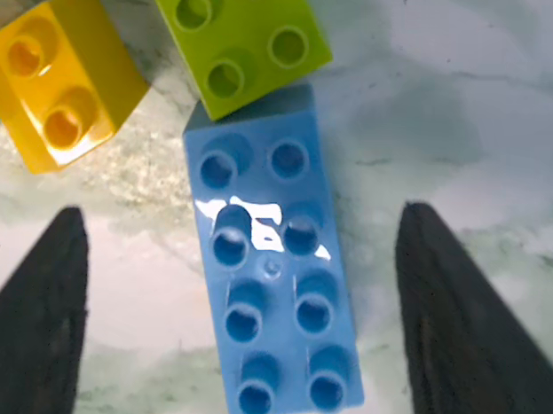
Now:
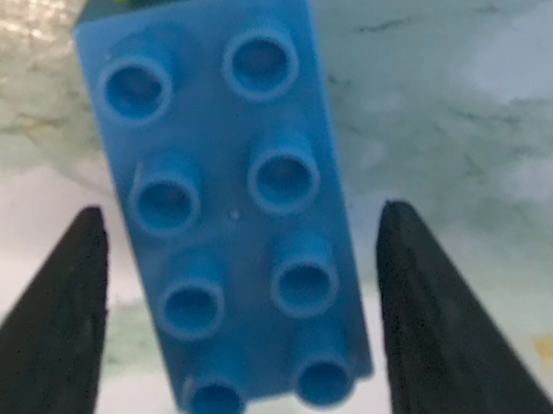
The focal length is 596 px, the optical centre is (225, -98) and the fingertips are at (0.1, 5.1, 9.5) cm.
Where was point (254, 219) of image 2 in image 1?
[282, 265]
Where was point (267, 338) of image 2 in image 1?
[289, 355]
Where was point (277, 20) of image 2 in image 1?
[298, 134]
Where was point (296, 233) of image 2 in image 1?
[309, 278]
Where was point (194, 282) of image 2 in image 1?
[244, 307]
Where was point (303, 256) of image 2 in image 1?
[313, 295]
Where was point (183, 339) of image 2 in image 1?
[235, 349]
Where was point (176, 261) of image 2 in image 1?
[233, 291]
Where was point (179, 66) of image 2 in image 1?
[241, 159]
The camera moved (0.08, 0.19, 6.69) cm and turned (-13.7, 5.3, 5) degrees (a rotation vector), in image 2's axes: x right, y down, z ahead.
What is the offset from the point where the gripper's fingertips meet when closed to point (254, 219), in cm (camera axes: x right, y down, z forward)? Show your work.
Same point in image 1: (282, 265)
Lens distortion: small, but non-square pixels can throw off triangulation
Depth by eye ≈ 8.1 cm
Right of the camera ≈ 0.4 cm
Down from the camera ≈ 4.0 cm
Offset = (right, down, depth) - fingertips = (0.4, 4.0, 8.1) - (0.1, 5.1, 9.5) = (0.3, -1.1, -1.4) cm
Between the fingers? maybe
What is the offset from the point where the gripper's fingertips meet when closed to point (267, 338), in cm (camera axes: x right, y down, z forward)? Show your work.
Same point in image 1: (289, 355)
Lens distortion: small
With the camera's turn undone = (289, 355) rotated by (13.7, -5.3, -5) degrees = (257, 156)
Shift in y = 156 - 338 = -182 px
Pixels from centre = 156 - (-98) = 254 px
Depth = (focal length * move down - pixels from centre * move ahead) / shift = (596 * 0.19 - 254 * 6.69) / (-182) = (113.24 - 1699.26) / (-182) = -1586.02 / (-182) = 8.7 cm
Right of the camera ≈ 0.6 cm
Down from the camera ≈ 6.0 cm
Offset = (right, down, depth) - fingertips = (0.6, 6.0, 8.7) - (0.1, 5.1, 9.5) = (0.5, 0.9, -0.8) cm
Between the fingers? yes
